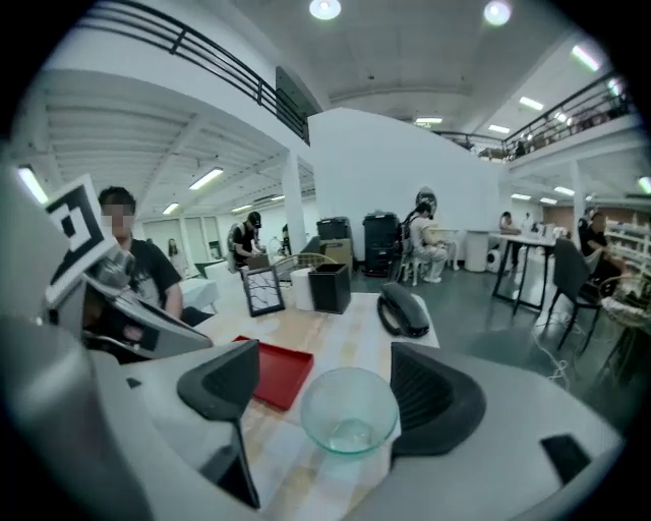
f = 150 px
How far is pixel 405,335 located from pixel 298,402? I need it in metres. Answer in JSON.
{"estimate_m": 0.224}
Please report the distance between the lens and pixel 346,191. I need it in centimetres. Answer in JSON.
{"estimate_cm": 283.5}
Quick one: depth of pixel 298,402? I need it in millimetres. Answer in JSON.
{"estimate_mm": 170}
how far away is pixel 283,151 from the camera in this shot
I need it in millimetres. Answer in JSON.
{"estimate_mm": 2221}
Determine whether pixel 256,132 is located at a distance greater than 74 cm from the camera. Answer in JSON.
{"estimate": true}
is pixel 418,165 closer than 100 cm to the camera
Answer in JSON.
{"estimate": false}
